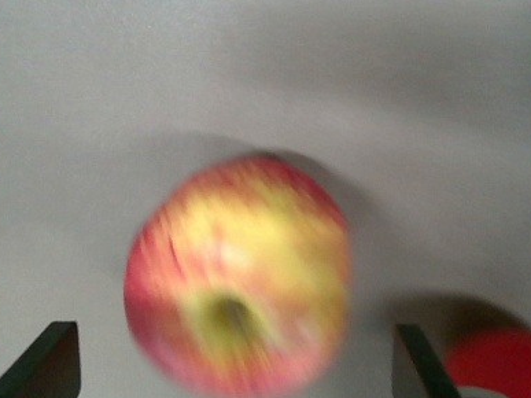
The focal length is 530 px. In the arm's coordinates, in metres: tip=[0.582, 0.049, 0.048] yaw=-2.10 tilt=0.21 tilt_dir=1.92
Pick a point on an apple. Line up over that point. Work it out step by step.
Apple: at (238, 279)
Spot straight below the gripper: (235, 352)
Offset right in the image ≈ 0.004 m
Offset up in the image ≈ 0.031 m
Image right, in the arm's axes = (cos(yaw), sin(yaw)) = (cos(-2.10), sin(-2.10)) = (-0.505, -0.863)
Image up, in the arm's axes = (-sin(yaw), cos(yaw)) = (0.863, -0.505)
Move = offset right · image right + offset up · image up = 0.004 · (-0.505, -0.863) + 0.031 · (0.863, -0.505) = (0.025, -0.019) m
Target = tip + move = (0.582, 0.049) + (0.025, -0.019) = (0.607, 0.030) m
Distance to move = √(0.025² + (-0.019)²) = 0.031 m
Lined up before moving (within 0.02 m)? 0.031 ≥ 0.02, so no
